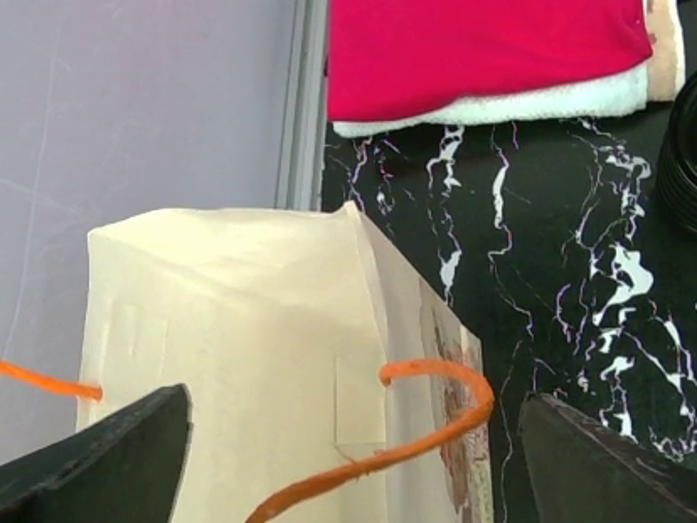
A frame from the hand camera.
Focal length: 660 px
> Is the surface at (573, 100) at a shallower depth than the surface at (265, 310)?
no
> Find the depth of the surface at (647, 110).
I'd estimate 46.8 centimetres.
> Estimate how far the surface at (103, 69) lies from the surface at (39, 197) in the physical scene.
Estimated: 10.0 centimetres.
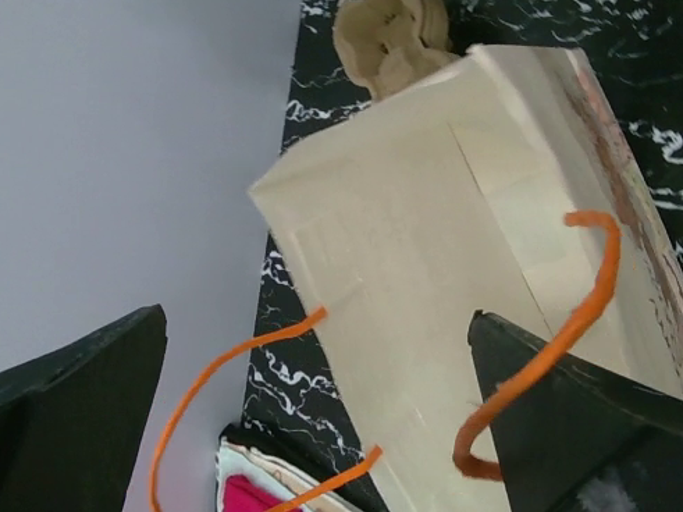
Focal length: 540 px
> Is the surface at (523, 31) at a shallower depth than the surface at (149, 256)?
yes
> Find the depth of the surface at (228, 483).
I'd estimate 72.3 centimetres.
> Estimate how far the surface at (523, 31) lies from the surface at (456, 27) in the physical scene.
Estimated: 7.5 centimetres.
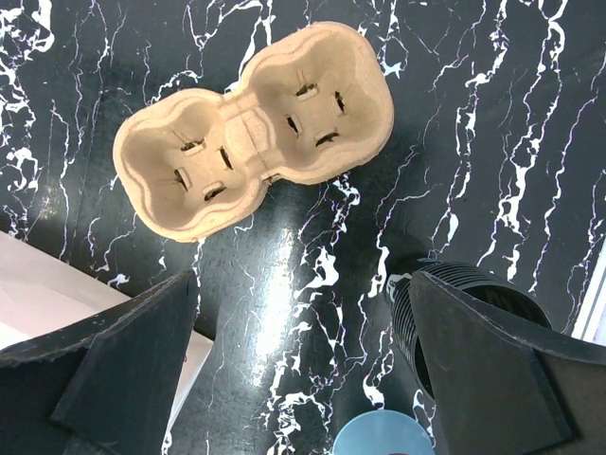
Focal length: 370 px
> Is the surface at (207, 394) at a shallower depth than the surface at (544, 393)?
no
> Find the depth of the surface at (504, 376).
I'd estimate 7.8 centimetres.
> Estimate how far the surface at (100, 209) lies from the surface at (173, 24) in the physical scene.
Estimated: 19.0 centimetres.
